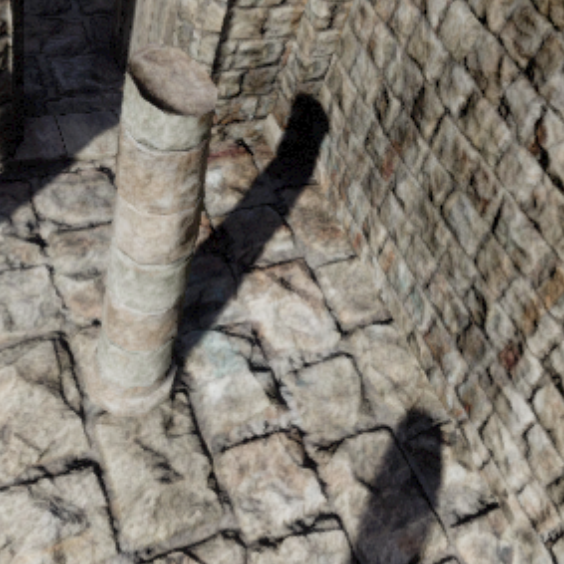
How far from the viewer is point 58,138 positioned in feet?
24.1

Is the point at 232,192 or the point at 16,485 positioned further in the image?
the point at 232,192

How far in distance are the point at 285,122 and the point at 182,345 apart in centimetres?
295

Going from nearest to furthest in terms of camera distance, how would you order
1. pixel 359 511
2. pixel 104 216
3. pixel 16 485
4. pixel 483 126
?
1. pixel 483 126
2. pixel 16 485
3. pixel 359 511
4. pixel 104 216

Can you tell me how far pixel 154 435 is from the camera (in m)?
5.80

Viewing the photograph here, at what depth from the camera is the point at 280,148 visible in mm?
7827

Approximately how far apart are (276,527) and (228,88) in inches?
178

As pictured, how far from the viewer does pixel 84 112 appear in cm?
780

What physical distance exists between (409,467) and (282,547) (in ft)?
4.43

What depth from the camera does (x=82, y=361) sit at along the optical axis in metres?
6.02

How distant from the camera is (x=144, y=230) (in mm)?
4017

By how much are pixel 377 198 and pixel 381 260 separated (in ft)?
2.25

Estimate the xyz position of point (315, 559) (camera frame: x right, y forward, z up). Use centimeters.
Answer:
(31, 553, -212)

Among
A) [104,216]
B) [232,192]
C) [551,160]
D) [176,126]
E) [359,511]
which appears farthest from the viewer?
[232,192]

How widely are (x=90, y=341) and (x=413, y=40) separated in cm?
403

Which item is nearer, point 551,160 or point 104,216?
point 551,160

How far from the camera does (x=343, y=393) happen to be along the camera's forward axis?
252 inches

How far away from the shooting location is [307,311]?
683 centimetres

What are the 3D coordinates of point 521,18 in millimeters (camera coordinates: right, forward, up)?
(1812, 4401, 1986)

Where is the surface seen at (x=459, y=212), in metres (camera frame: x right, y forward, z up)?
(1.59, 5.54, 0.63)

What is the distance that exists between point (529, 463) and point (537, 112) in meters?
2.98

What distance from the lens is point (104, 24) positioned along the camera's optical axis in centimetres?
878
